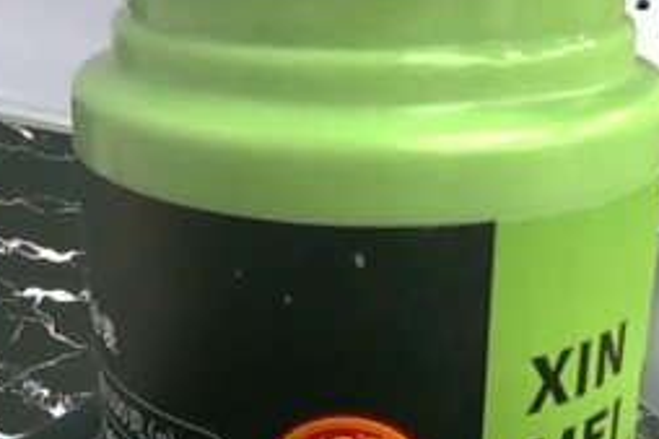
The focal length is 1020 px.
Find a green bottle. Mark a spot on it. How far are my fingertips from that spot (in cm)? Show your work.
Where the fingertips would meet: at (367, 367), depth ≈ 14.9 cm
Green bottle: at (372, 120), depth ≈ 6.6 cm
Ahead = object depth - fingertip depth = 6.6 - 14.9 = -8.3 cm
Right of the fingertips ≈ 0.1 cm
Down from the fingertips ≈ -2.7 cm
Total distance = √(ahead² + right² + down²) = √((-8.3)² + 0.1² + (-2.7)²) = 8.7 cm
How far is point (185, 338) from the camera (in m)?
0.07
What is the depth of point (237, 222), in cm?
6.8
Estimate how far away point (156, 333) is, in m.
0.07
